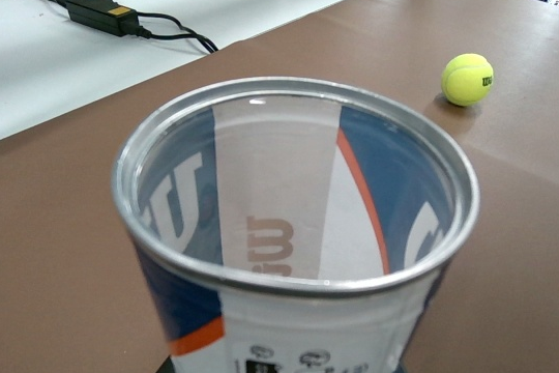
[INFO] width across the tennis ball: 2.5 inches.
